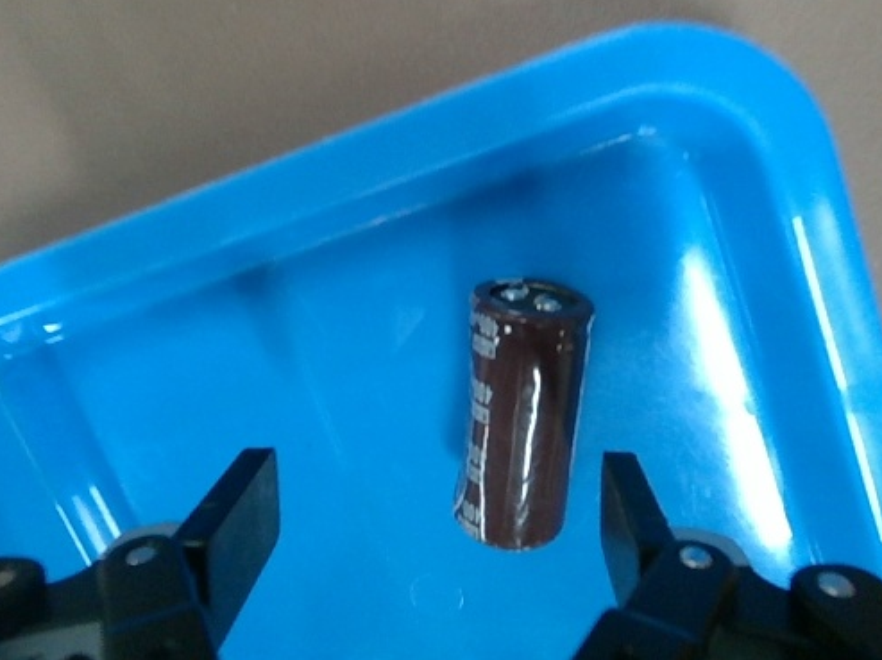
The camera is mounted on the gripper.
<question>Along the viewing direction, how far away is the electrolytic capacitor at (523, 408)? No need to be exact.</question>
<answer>16 centimetres</answer>
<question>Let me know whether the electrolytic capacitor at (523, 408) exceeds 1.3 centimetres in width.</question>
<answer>yes</answer>
